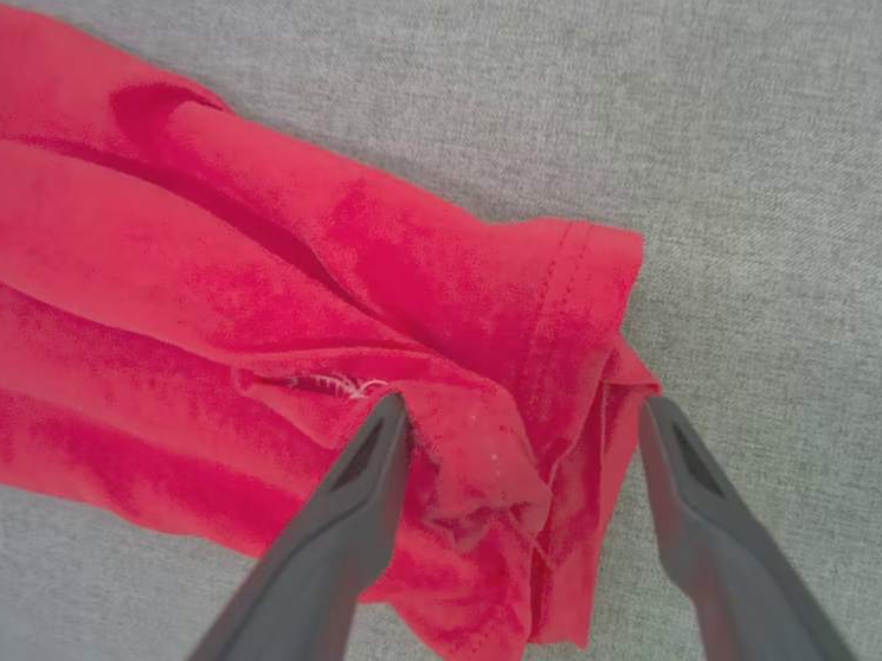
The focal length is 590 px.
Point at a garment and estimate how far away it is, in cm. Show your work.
Location: (190, 396)
Edges: (100, 505), (241, 119)
Apparent span = √((241 - 100)² + (505 - 119)²) = 411 px
True span ≈ 11.2 cm
Depth = focal length × true span / apparent span = 590 × 11.2 / 411 = 16.1 cm
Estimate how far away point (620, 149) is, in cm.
14.9
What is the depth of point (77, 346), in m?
0.162
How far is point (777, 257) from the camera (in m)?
0.143
